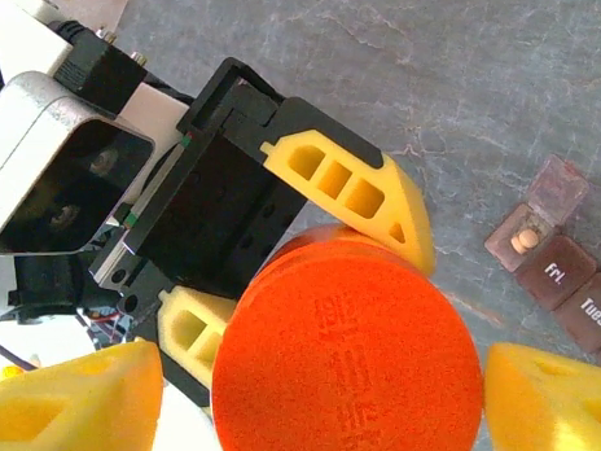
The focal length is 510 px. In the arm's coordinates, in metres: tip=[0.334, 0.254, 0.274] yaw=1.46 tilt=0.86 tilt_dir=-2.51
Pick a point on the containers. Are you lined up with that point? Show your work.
Containers: pixel (588, 298)
Where the gripper would land, going straight down: (323, 366)
Gap right in the image ~ 0.001 m
Gap up in the image ~ -0.006 m (measured in the arm's xy plane; from this camera angle, the point appears above the landing spot)
Image right, in the arm's axes = (cos(yaw), sin(yaw)) = (cos(1.46), sin(1.46)) = (0.111, 0.994)
Image up, in the arm's axes = (-sin(yaw), cos(yaw)) = (-0.994, 0.111)
Move = gap right * image right + gap up * image up = 0.001 * (0.111, 0.994) + (-0.006) * (-0.994, 0.111) = (0.006, 0.000) m
Goal = tip + move = (0.334, 0.254) + (0.006, 0.000) = (0.340, 0.254) m
Distance to move = sqrt(0.006**2 + 0.000**2) = 0.006 m
Lined up (within 0.02 m)? 0.006 < 0.02, so yes
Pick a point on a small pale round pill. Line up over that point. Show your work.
Small pale round pill: pixel (530, 237)
Where the gripper would land, going straight down: (323, 366)
Gap right in the image ~ -0.031 m (measured in the arm's xy plane; from this camera angle, the point appears right of the landing spot)
Gap up in the image ~ 0.027 m
Image right, in the arm's axes = (cos(yaw), sin(yaw)) = (cos(1.46), sin(1.46)) = (0.111, 0.994)
Image up, in the arm's axes = (-sin(yaw), cos(yaw)) = (-0.994, 0.111)
Move = gap right * image right + gap up * image up = -0.031 * (0.111, 0.994) + 0.027 * (-0.994, 0.111) = (-0.030, -0.028) m
Goal = tip + move = (0.334, 0.254) + (-0.030, -0.028) = (0.304, 0.226) m
Distance to move = sqrt((-0.030)**2 + (-0.028)**2) = 0.041 m
Lined up before the move (within 0.02 m)? 0.041 >= 0.02, so no
